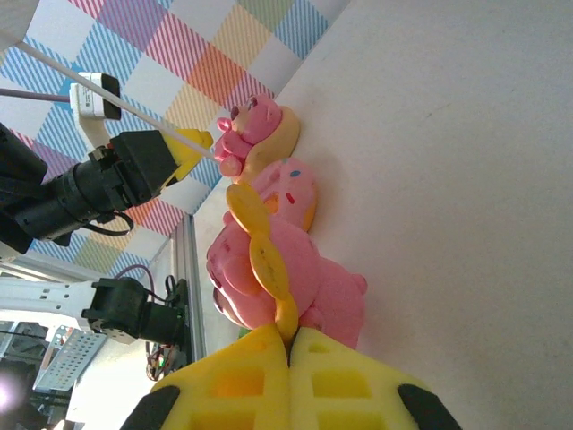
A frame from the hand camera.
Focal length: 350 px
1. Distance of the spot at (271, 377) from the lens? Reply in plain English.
The spot at (271, 377) appears at a camera distance of 0.066 metres.
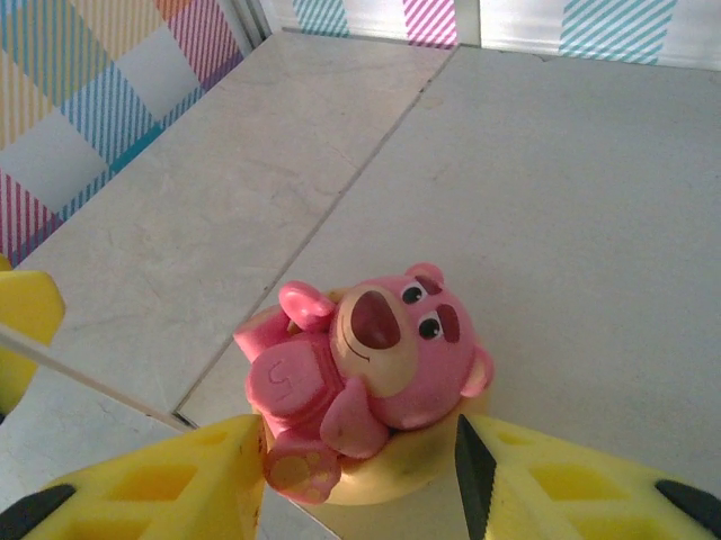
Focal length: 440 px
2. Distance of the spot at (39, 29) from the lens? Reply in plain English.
The spot at (39, 29) appears at a camera distance of 0.454 metres.
